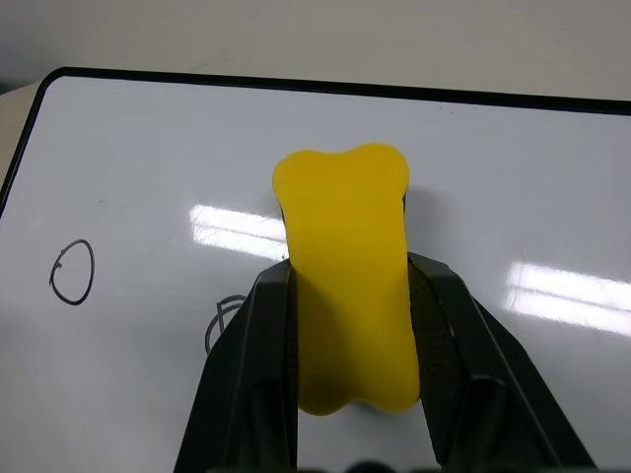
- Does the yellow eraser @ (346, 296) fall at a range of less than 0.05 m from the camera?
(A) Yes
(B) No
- B
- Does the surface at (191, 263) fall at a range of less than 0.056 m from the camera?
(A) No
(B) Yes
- A
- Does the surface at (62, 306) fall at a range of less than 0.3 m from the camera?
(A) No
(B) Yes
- B
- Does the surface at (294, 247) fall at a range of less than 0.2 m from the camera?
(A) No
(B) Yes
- B
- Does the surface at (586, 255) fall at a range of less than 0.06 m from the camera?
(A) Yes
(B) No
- B
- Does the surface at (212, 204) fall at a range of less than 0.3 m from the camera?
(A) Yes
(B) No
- A
